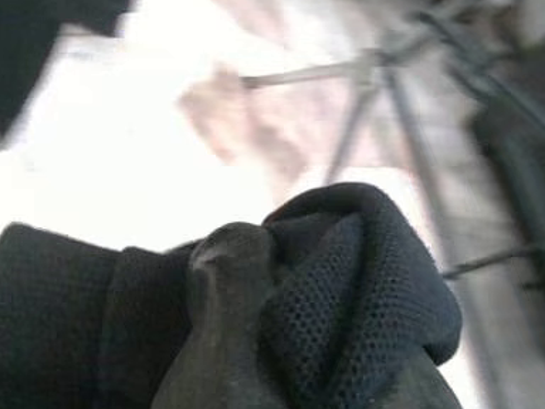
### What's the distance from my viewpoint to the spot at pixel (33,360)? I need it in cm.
10.2

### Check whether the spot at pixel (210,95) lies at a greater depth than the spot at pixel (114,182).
Yep.

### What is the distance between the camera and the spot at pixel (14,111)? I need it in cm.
64.8

